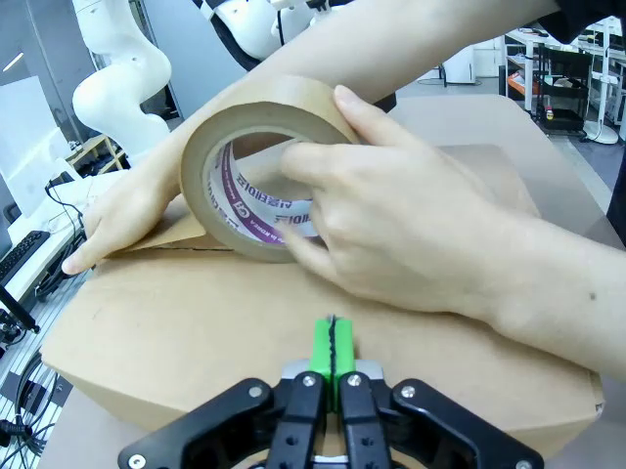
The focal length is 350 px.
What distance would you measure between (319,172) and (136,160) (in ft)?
2.102

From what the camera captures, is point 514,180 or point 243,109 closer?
point 243,109

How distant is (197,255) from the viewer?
0.250 meters

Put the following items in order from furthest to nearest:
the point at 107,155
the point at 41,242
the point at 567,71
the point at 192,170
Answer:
the point at 107,155 > the point at 567,71 > the point at 41,242 > the point at 192,170

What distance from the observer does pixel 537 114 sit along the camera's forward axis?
220.7 centimetres

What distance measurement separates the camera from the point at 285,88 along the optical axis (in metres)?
0.170

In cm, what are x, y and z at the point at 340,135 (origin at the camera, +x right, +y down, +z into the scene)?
(1.4, -5.3, 16.7)

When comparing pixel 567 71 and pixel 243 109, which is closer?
pixel 243 109

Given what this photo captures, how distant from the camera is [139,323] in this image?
0.206 m

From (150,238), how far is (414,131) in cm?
47.9

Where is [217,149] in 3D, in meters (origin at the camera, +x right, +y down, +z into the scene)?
(-0.052, -0.051, 0.180)

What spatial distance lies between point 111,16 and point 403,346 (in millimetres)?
715

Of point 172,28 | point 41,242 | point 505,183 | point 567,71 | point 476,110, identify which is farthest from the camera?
point 172,28

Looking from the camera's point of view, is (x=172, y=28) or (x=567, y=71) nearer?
(x=567, y=71)

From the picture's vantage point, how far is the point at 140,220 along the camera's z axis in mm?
242

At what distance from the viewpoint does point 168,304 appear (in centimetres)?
21.5

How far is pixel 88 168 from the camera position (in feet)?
8.305

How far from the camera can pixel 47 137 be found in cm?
93.3

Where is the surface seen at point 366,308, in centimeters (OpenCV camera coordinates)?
(2.8, 3.5, 18.4)

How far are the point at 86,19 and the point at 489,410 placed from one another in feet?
2.553

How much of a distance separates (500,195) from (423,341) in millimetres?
131

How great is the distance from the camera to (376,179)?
0.145 meters

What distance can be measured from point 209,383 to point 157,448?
95 millimetres
